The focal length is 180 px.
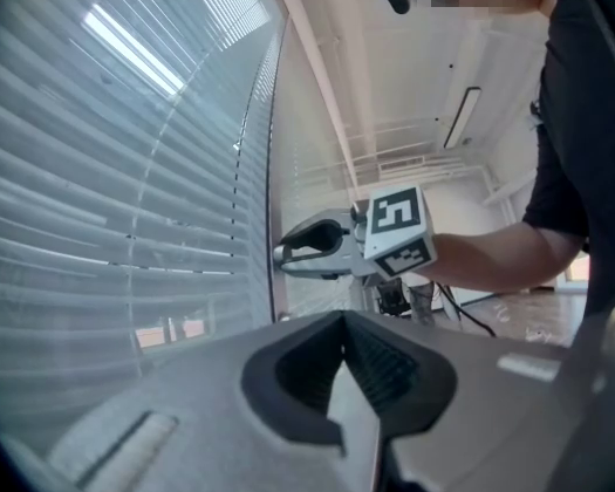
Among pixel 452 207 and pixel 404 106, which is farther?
pixel 452 207

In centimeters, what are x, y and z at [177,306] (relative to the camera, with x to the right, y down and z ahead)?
(-12.3, 5.9, 15.0)

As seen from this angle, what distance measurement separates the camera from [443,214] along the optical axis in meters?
2.765

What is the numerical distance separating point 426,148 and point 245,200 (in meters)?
3.630

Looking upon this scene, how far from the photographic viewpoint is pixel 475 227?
8.186 feet

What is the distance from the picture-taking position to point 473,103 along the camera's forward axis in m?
1.059

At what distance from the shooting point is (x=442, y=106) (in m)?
1.655

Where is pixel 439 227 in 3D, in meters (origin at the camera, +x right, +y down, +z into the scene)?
(2.472, -0.291, 2.767)

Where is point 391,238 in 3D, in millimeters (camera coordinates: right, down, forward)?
(77, -6, 150)

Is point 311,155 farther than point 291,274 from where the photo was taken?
Yes

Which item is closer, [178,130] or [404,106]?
[178,130]

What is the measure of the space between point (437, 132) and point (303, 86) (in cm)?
293.5

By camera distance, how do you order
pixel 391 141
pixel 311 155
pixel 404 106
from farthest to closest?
1. pixel 391 141
2. pixel 404 106
3. pixel 311 155

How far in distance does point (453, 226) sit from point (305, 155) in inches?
137.49

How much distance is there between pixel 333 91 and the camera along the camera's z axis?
69.74 inches

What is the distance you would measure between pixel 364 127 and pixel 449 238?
2.865 metres

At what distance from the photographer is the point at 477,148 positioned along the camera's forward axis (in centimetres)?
211.1

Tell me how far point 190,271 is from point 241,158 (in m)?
0.183

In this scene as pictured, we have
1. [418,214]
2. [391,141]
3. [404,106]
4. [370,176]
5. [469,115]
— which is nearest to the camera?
[418,214]

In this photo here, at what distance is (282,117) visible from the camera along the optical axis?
38.9 centimetres

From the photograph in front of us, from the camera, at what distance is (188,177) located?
169 mm

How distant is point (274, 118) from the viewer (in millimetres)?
338

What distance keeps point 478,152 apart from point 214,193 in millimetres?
4383
